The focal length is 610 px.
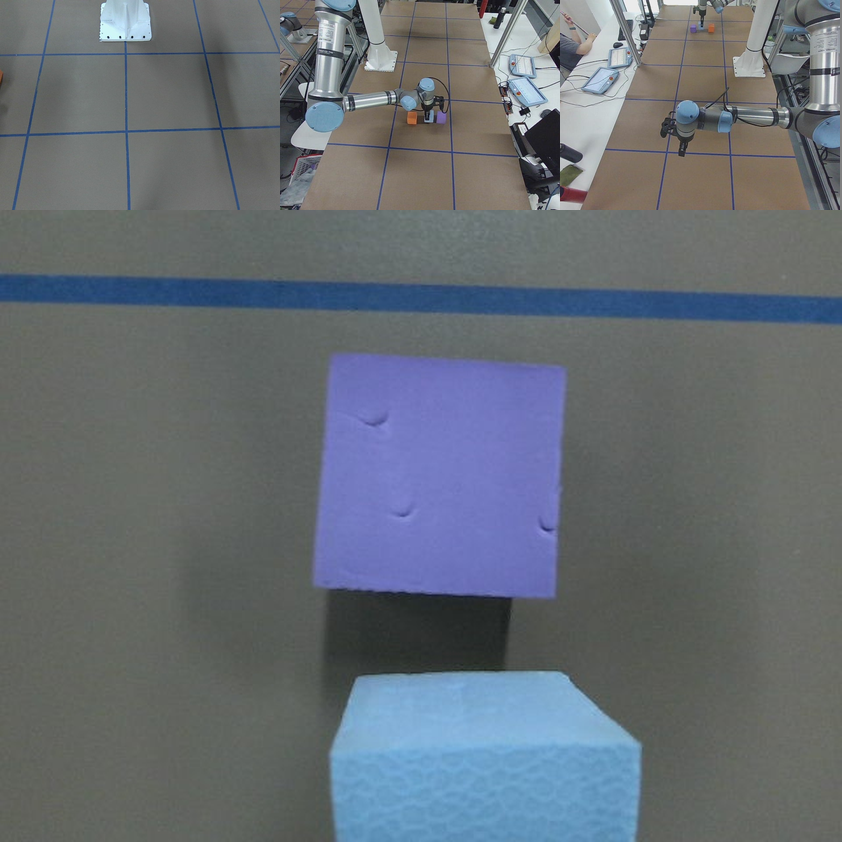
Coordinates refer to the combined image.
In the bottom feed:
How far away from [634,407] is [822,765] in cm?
14.2

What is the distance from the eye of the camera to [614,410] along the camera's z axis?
0.216m

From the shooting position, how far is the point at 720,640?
21.2 centimetres

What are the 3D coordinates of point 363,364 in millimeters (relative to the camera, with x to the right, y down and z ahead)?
(-15, -40, 154)

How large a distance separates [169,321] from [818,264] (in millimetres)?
234

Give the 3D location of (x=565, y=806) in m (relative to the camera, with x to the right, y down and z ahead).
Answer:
(0.027, 0.052, 0.113)

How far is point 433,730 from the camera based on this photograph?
0.120 metres

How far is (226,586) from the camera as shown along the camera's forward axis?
210 millimetres

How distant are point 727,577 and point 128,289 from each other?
23.5cm

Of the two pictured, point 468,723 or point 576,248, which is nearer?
point 468,723

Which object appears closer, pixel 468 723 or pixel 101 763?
pixel 468 723

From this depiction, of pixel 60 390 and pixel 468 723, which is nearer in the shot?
pixel 468 723

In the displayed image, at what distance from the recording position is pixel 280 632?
0.210 meters

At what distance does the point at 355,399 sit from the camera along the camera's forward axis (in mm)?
153

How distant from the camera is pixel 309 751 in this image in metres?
0.208

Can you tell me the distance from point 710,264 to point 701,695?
0.154 metres

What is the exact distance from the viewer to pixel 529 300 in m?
0.217
